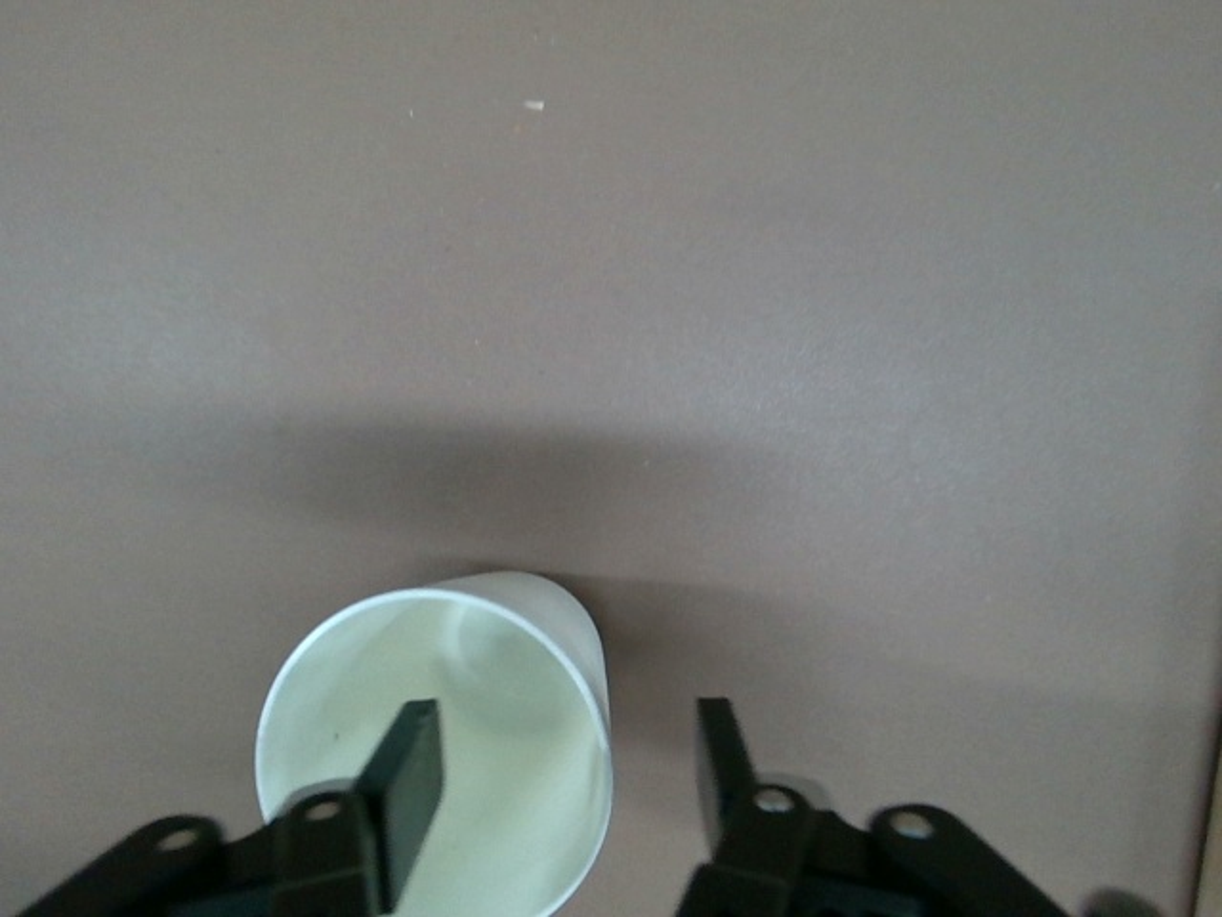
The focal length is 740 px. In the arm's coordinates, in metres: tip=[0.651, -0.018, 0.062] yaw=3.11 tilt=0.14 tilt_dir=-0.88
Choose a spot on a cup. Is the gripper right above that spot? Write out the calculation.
Cup: pixel (493, 644)
Going straight down, the gripper lands at: (593, 664)
Gap right in the image: about -0.032 m
Gap up in the image: about 0.003 m
Image right, in the arm's axes = (cos(yaw), sin(yaw)) = (cos(3.11), sin(3.11)) = (-1.000, 0.032)
Image up, in the arm's axes = (-sin(yaw), cos(yaw)) = (-0.032, -1.000)
Move = gap right * image right + gap up * image up = -0.032 * (-1.000, 0.032) + 0.003 * (-0.032, -1.000) = (0.032, -0.004) m
New position = tip + move = (0.651, -0.018) + (0.032, -0.004) = (0.683, -0.022) m
Distance to move = sqrt(0.032^2 + (-0.004)^2) = 0.032 m
Lined up (within 0.02 m)? 0.032 >= 0.02, so no
